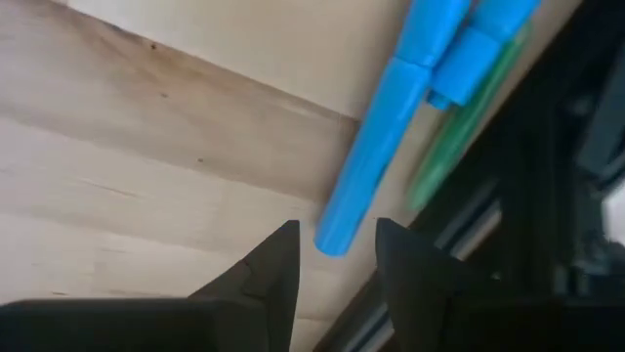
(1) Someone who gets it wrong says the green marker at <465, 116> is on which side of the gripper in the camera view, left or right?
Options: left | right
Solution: left
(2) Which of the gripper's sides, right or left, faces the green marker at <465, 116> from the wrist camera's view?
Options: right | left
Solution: right
